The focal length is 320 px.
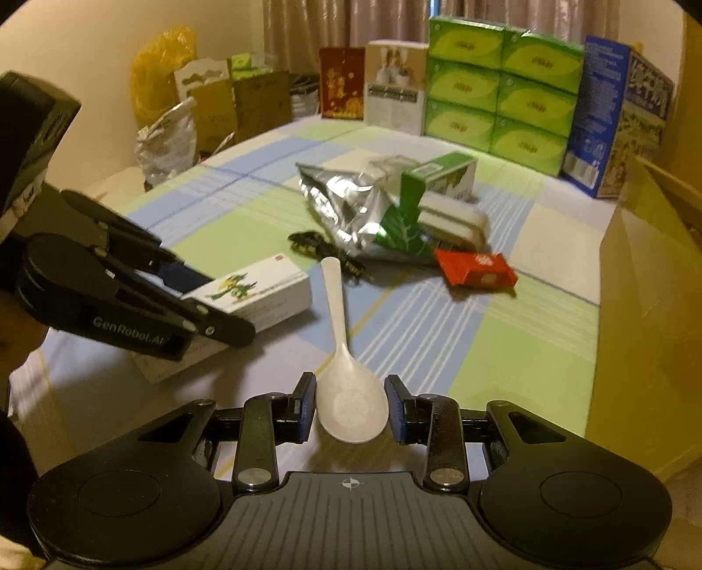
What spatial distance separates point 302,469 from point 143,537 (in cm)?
13.0

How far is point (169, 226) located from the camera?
1.091 ft

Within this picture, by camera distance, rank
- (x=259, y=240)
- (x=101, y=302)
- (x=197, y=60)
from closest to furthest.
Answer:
(x=101, y=302) → (x=259, y=240) → (x=197, y=60)

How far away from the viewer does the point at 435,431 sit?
0.246 feet

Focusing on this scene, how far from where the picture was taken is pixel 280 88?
1.167 meters

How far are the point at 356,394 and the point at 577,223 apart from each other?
38.9 cm

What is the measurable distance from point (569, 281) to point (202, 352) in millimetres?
318

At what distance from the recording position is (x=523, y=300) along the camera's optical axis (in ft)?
0.813

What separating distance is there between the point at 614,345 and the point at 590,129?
0.413 metres

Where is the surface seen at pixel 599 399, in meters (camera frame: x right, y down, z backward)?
(0.162, 0.062, -0.160)

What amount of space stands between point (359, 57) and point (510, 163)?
0.348 metres

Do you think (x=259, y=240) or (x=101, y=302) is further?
(x=259, y=240)

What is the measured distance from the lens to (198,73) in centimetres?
110.7

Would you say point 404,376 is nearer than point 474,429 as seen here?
No

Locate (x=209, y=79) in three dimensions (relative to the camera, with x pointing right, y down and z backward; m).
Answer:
(-0.647, -1.041, -1.171)

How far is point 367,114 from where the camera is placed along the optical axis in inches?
22.88

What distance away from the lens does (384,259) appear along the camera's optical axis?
0.259 metres

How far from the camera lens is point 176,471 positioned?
0.053 metres

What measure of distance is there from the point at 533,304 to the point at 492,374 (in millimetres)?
90

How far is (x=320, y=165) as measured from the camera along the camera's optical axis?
0.441 m

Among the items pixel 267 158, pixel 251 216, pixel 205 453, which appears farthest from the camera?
pixel 267 158

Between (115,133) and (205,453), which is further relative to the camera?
(115,133)

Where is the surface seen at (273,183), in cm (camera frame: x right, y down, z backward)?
(-9.8, -15.6, -40.3)
